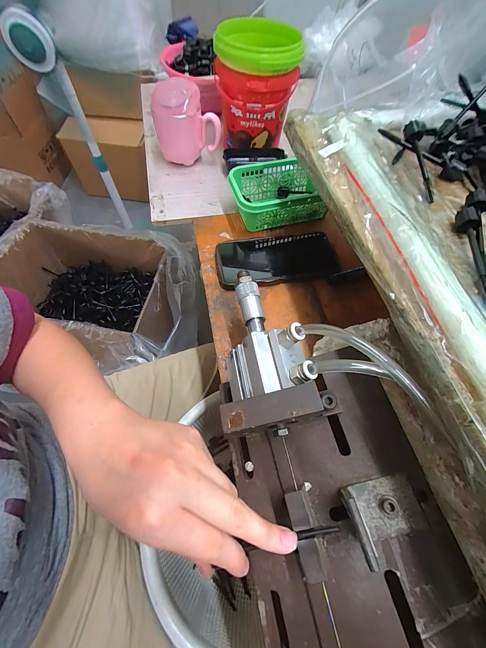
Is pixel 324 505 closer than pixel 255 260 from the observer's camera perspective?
Yes

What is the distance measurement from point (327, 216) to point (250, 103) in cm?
21.1

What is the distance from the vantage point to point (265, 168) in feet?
1.279

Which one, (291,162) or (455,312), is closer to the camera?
(455,312)

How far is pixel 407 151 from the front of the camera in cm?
24.8

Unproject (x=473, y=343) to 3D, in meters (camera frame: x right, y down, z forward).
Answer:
(0.128, 0.011, 0.142)

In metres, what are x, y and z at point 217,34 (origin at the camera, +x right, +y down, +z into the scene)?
(-0.035, -0.407, 0.359)

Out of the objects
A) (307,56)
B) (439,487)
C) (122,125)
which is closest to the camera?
(439,487)

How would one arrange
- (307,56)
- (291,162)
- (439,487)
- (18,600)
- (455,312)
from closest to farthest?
1. (455,312)
2. (439,487)
3. (18,600)
4. (291,162)
5. (307,56)

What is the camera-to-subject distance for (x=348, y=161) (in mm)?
241

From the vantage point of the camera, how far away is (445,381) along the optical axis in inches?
5.87

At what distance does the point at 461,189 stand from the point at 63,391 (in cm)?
39.2

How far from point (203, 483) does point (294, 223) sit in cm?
37.3

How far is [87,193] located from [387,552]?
188.1 cm

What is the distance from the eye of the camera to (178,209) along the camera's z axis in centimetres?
41.5

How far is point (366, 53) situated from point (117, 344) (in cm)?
73.0

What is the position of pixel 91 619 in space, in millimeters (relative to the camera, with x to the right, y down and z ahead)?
(-169, 330, 285)

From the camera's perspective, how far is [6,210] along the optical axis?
1.037 m

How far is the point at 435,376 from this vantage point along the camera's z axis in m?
0.154

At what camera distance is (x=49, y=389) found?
211mm

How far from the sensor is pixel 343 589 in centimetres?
18.1

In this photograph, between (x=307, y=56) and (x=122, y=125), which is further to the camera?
(x=122, y=125)

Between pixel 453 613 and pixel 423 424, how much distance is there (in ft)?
0.377
